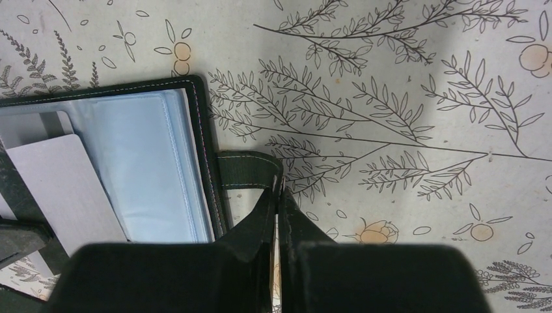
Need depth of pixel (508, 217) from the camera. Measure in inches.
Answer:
~4.9 inches
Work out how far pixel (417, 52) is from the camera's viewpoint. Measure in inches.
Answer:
~4.5 inches
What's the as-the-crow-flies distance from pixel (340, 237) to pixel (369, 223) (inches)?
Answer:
~0.7 inches
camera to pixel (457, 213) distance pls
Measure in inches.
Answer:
~5.1 inches
